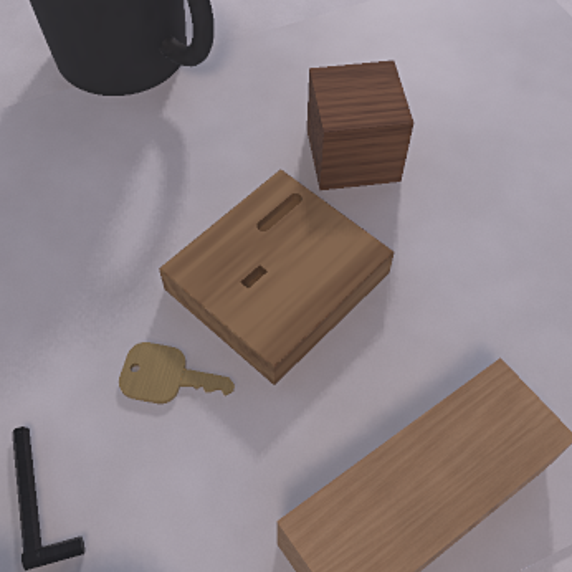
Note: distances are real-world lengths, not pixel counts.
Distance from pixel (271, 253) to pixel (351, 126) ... 0.065 metres
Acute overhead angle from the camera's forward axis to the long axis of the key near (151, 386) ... 79 deg
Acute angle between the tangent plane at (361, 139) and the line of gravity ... 0 deg
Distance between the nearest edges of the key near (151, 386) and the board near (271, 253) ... 0.011 metres
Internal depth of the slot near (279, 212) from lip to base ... 0.005 metres
